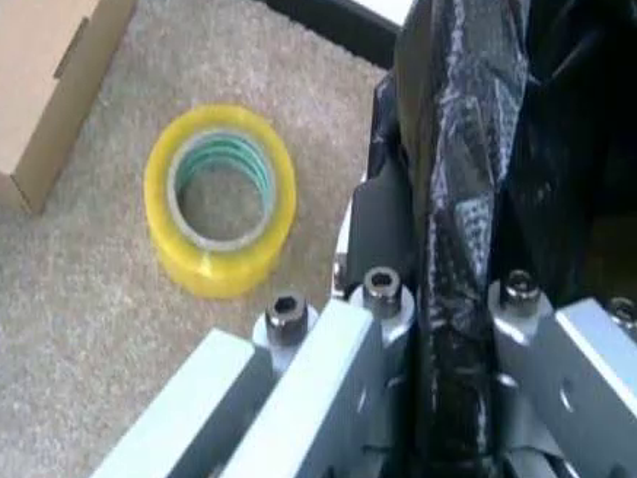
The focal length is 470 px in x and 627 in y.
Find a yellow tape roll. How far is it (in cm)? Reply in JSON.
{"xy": [210, 134], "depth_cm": 42.0}
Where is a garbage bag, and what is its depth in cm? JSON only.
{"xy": [624, 40], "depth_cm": 14.7}
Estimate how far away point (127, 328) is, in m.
0.375
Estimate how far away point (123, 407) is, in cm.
35.5
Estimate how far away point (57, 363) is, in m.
0.351
